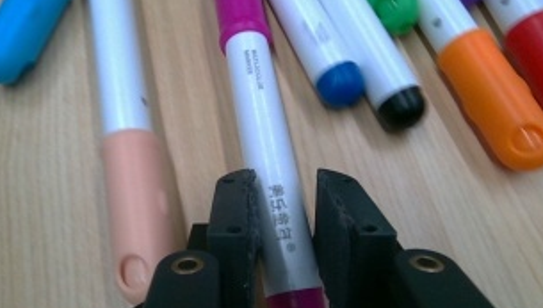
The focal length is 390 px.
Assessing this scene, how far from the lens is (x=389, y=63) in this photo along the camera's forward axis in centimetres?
12.5

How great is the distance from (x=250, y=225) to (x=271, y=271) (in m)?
0.018

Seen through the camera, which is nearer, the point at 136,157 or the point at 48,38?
the point at 136,157

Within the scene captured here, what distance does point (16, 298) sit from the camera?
10.1 cm

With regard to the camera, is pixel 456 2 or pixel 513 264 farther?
pixel 456 2

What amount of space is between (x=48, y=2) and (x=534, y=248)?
6.74 inches

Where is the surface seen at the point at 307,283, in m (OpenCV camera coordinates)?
(0.008, 0.029, 0.086)

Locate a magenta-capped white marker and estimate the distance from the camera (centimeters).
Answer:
(273,193), 9.3 centimeters

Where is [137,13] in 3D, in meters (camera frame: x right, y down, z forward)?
(-0.051, -0.053, 0.147)

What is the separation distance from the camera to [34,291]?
4.01 inches

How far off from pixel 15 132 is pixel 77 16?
51 mm

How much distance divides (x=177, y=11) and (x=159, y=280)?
11.6 cm

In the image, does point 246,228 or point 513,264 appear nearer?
point 246,228

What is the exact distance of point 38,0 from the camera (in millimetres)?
125

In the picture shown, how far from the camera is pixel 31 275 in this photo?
10.4 cm

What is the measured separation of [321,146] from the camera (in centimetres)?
12.6

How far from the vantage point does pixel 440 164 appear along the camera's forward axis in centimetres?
12.6

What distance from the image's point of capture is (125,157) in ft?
0.363
